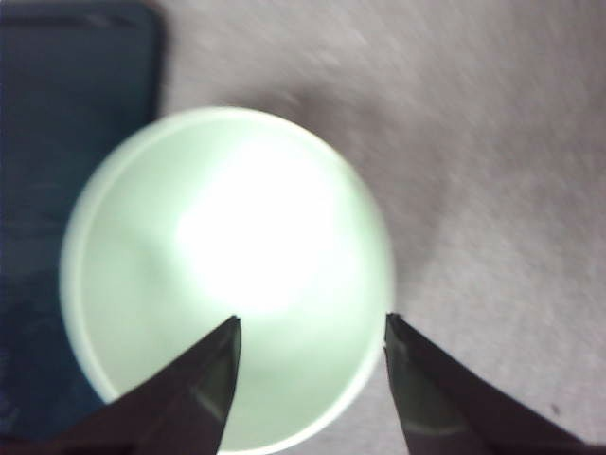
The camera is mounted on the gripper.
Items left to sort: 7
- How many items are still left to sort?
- 7 items
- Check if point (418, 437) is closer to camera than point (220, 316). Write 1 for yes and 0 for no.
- 1
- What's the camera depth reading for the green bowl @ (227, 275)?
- 22.9 centimeters
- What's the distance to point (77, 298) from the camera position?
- 18.7 centimeters
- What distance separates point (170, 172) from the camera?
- 19.8 centimeters
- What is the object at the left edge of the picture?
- It is a dark, flat object with a rounded corner.
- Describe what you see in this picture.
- A pale green bowl sits on a mottled grey-brown surface beside a dark flat object, with two dark gripper fingers at the bottom.
